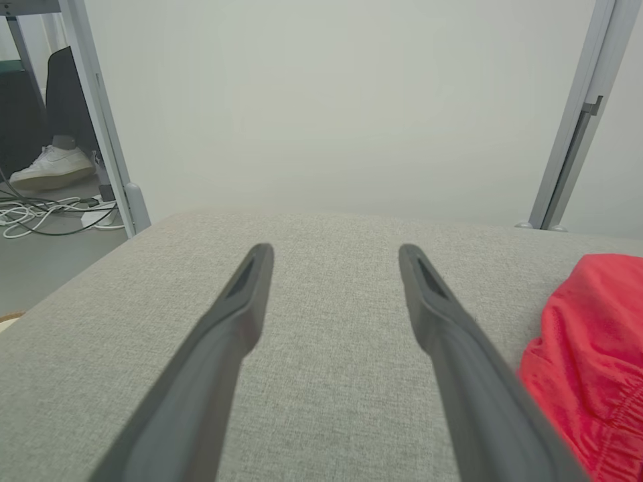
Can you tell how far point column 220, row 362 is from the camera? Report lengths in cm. 7.1 cm
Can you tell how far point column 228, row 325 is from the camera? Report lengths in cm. 7.7 cm
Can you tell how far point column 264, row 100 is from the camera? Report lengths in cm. 68.1 cm
